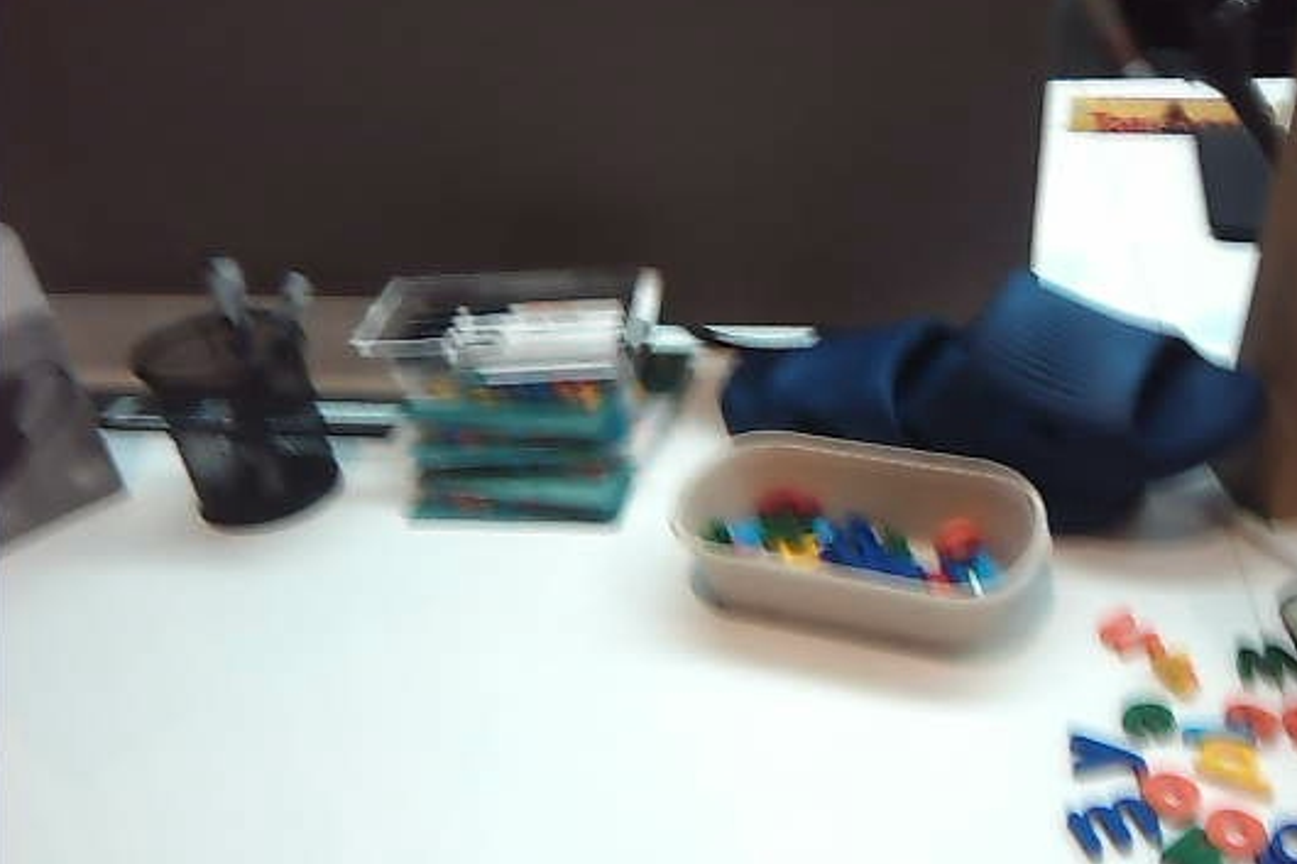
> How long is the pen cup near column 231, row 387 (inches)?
5.1 inches.
